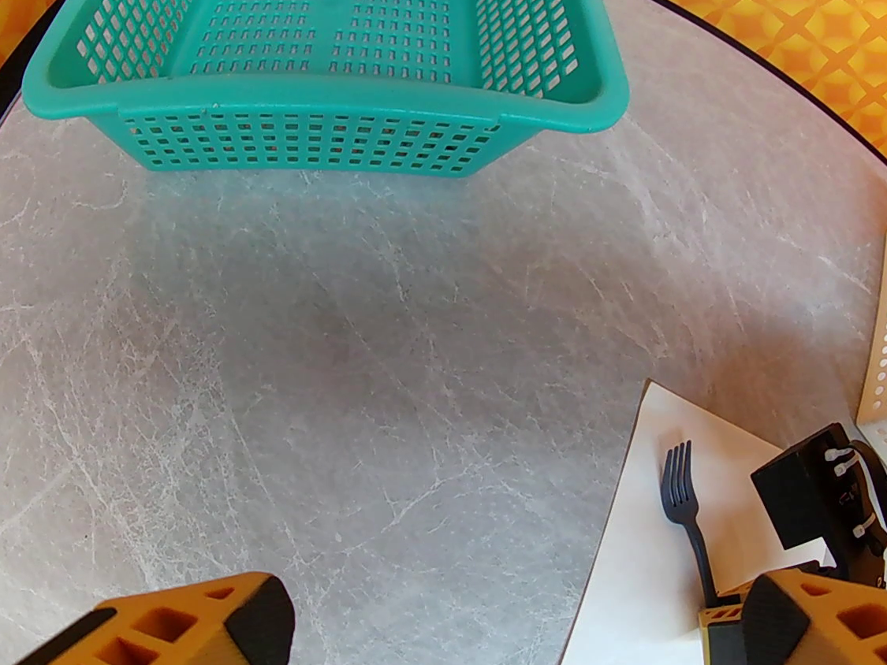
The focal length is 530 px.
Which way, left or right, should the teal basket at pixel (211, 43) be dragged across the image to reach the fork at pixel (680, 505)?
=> right
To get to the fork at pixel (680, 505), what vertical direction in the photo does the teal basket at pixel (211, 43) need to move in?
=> down
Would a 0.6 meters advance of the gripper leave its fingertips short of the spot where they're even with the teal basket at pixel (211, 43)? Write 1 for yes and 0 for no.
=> 0
